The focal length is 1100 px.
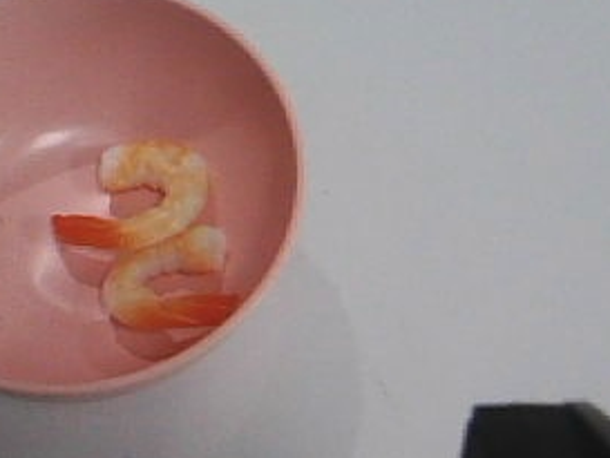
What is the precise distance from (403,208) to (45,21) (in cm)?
13.5

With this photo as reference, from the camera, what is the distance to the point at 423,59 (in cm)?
40.9

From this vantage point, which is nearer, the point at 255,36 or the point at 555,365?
the point at 555,365

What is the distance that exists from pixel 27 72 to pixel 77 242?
5.8 centimetres

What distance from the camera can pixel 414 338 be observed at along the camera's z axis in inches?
14.15

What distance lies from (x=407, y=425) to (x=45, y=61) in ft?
0.54

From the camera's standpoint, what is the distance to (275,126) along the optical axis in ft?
1.08

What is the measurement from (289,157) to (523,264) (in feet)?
0.32

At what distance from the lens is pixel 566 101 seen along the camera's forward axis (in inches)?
15.95

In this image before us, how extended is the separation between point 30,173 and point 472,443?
0.28m

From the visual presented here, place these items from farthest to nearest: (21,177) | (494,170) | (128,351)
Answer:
(494,170), (21,177), (128,351)

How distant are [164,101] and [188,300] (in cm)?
7.2

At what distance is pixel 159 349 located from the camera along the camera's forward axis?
337mm

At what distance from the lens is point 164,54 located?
354 millimetres

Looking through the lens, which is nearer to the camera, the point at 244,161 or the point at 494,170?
the point at 244,161

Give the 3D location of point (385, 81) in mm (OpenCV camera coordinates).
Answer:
(29, -54, 403)

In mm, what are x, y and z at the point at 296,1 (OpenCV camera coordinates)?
(-3, -87, 417)

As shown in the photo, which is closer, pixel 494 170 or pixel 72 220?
pixel 72 220

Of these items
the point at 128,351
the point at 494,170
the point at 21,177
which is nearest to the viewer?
the point at 128,351

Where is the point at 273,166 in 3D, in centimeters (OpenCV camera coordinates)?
(-0.9, -1.9, 33.3)

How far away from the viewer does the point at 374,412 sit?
13.70 inches

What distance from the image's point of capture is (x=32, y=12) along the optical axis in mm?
341

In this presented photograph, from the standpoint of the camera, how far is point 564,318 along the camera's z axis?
367 millimetres
